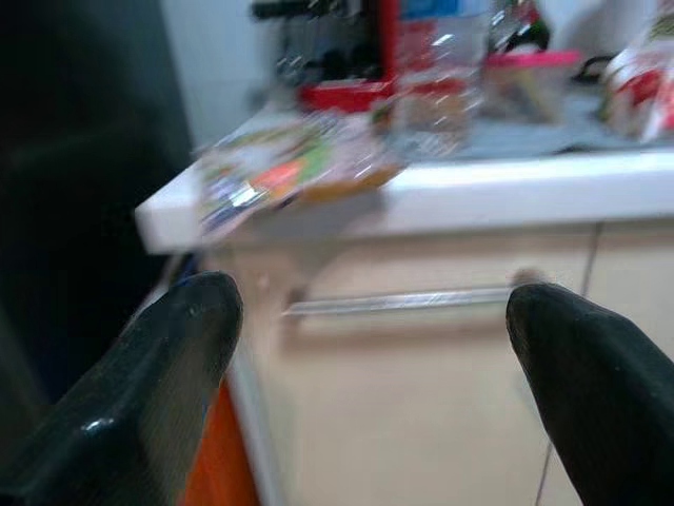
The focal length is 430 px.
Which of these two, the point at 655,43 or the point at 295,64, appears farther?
the point at 295,64

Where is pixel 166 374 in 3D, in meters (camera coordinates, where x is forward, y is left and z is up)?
(0.064, 0.026, -0.018)

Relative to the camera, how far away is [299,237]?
12.29 inches

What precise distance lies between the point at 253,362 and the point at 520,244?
243 millimetres

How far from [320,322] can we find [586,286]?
0.220 metres

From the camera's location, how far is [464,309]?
1.164 ft

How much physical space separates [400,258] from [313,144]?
0.348 feet

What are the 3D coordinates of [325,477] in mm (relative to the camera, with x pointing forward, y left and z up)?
(471, 16, -246)

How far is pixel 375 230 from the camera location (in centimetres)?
30.8

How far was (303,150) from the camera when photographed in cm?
29.9

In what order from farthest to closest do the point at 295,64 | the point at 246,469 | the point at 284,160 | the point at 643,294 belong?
the point at 295,64
the point at 246,469
the point at 643,294
the point at 284,160

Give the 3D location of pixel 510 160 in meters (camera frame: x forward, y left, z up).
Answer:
(0.327, -0.129, 0.070)

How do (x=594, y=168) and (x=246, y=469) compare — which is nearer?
(x=594, y=168)

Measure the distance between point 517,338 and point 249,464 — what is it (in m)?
0.413

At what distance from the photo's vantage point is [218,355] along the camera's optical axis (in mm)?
87

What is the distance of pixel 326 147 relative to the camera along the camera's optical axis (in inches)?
11.88

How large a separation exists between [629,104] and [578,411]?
35.7 cm

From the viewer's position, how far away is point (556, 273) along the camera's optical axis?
34.2cm

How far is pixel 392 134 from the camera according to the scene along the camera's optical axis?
0.368 m

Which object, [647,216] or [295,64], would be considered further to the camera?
[295,64]

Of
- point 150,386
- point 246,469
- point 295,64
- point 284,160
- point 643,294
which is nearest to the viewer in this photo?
point 150,386

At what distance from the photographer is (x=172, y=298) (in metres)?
0.080

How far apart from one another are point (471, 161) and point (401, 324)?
0.465 feet
